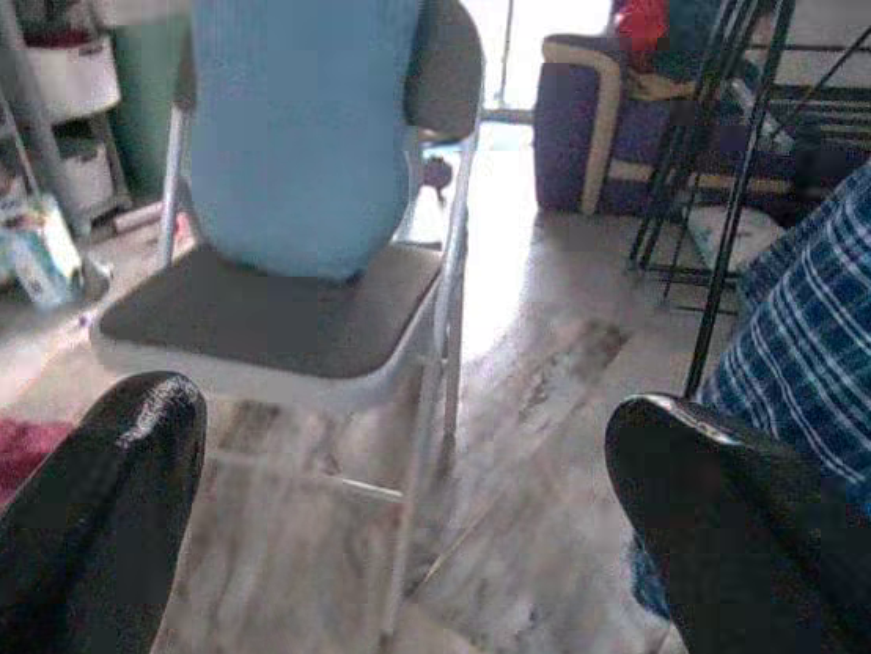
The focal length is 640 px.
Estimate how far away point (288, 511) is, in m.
1.006
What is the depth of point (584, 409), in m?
1.193
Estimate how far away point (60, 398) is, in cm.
122.9
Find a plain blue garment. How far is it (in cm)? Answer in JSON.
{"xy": [299, 181], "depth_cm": 76.6}
